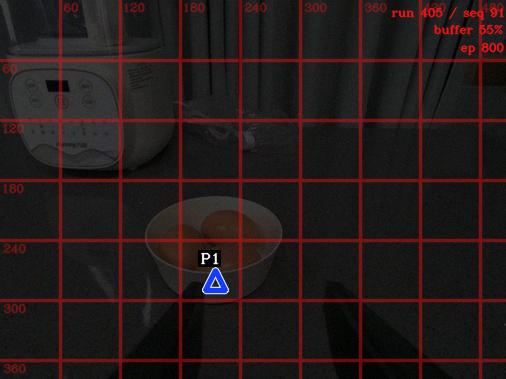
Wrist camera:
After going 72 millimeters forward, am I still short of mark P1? yes
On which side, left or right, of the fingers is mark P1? My answer: left.
